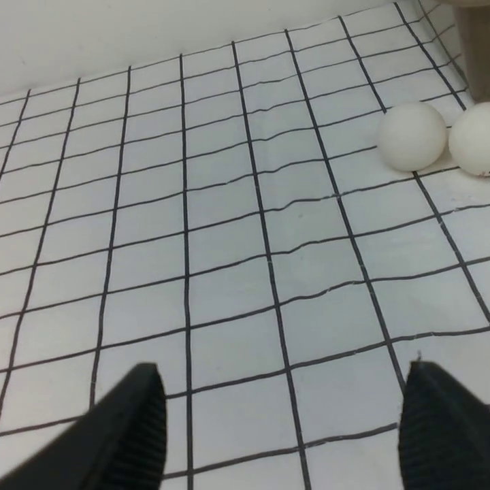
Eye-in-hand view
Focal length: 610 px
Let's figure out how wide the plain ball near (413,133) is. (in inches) Close to 1.5 in.
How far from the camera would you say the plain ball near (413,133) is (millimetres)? Looks like 354 mm.
